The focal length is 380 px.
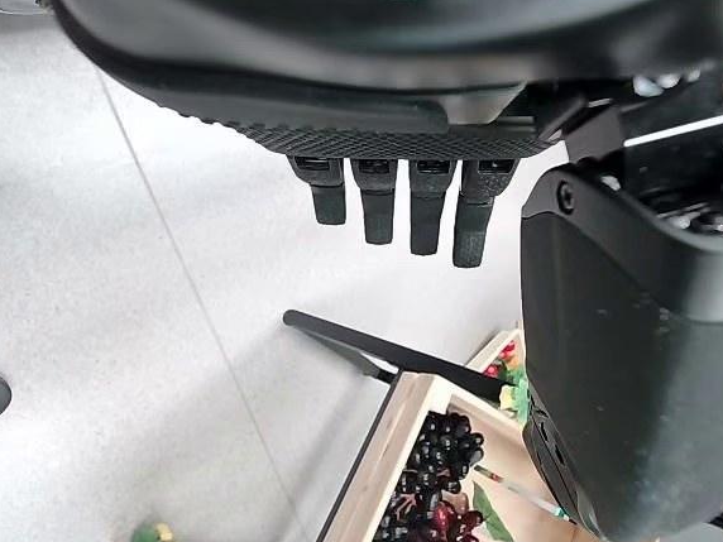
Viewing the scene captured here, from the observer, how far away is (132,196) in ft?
1.76

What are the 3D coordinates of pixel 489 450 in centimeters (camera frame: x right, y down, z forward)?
(16.3, 22.6, 47.0)

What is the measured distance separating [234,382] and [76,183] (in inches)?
14.19

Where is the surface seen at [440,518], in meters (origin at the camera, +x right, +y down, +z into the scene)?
(0.091, 0.283, 0.430)

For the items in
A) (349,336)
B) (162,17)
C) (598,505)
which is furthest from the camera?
(349,336)

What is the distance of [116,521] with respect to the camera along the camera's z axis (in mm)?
567

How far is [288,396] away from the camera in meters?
0.74

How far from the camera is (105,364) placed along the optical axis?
541 mm

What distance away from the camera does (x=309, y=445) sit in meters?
0.79

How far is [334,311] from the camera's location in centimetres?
79.3

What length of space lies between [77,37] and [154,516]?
730 millimetres

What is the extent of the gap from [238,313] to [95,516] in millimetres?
324

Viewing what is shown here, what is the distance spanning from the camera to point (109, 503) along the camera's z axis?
0.56 m

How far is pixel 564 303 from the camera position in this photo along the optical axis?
66 mm

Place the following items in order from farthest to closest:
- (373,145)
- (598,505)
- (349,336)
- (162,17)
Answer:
(349,336), (373,145), (598,505), (162,17)

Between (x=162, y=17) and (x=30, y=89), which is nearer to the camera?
(x=162, y=17)

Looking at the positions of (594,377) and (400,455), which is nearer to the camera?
(594,377)

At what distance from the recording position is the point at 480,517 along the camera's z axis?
0.46 metres

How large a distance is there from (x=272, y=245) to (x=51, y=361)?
12.85 inches

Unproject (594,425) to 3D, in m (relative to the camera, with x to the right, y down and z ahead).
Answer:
(0.041, 0.027, 0.063)

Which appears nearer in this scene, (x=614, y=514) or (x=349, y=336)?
(x=614, y=514)

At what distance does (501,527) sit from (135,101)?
28.57 inches

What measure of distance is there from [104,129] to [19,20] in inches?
4.99
